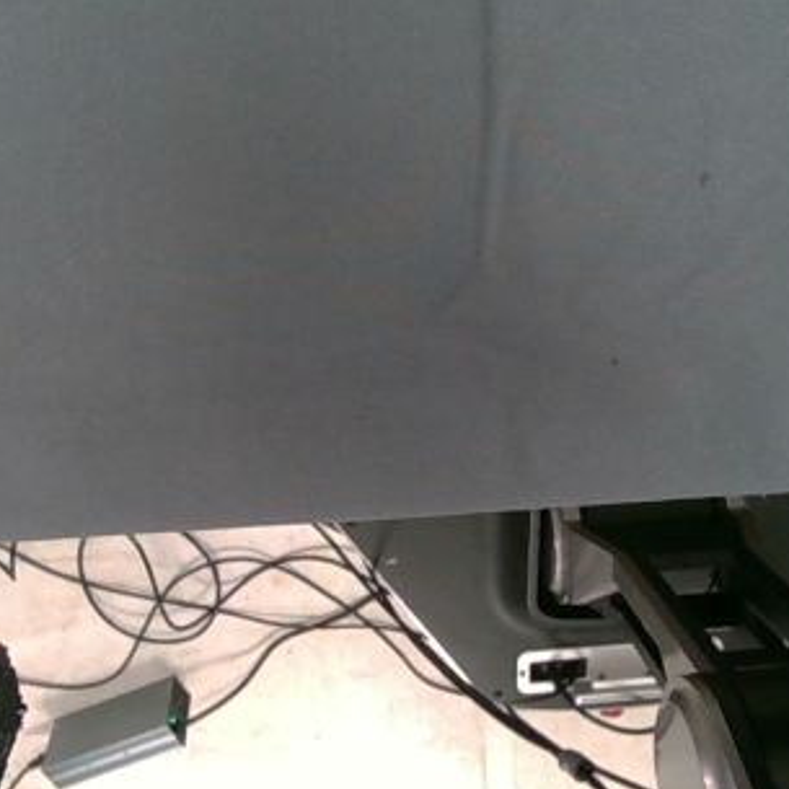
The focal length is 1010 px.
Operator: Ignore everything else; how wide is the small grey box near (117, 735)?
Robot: 0.09 m
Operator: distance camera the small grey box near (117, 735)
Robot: 1.40 m
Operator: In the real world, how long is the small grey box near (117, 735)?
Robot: 0.22 m
